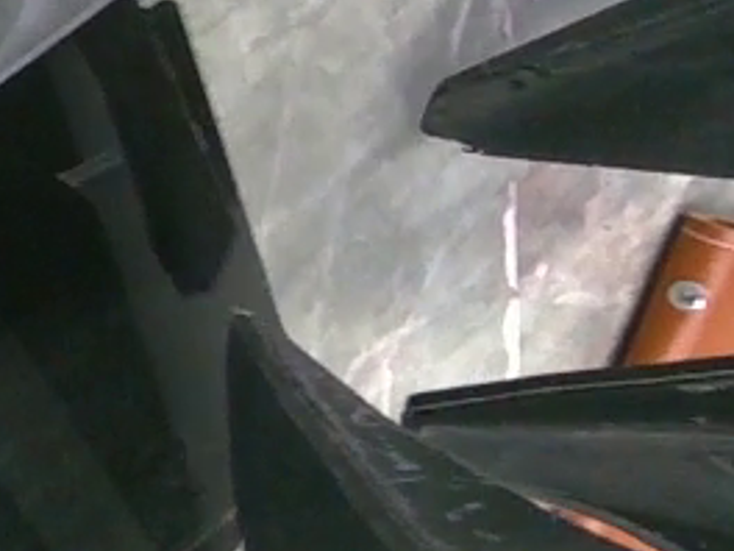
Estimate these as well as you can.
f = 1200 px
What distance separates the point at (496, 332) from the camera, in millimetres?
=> 249
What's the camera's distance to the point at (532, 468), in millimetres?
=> 162
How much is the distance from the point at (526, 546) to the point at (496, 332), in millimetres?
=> 164
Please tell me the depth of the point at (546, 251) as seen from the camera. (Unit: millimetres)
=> 250
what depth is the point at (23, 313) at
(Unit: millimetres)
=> 147
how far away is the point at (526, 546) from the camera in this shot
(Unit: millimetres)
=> 86
